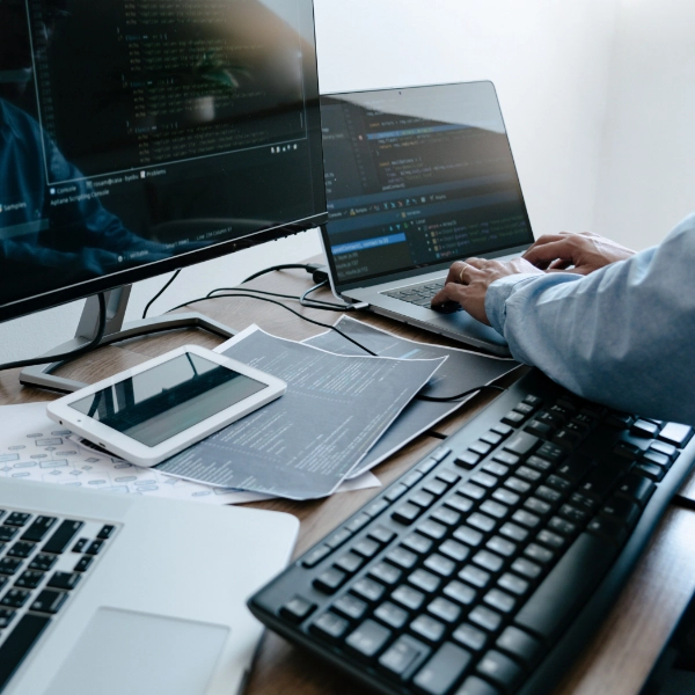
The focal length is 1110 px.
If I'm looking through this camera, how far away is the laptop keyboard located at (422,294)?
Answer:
126.0 cm
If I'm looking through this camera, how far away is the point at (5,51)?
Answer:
92.4 cm
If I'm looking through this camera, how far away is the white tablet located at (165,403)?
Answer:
100.7 cm
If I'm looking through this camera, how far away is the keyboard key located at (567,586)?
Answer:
79.6 cm
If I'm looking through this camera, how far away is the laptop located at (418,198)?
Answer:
131.6 cm
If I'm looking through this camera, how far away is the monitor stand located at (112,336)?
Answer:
115.3 cm
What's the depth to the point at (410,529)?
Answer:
82.5 cm
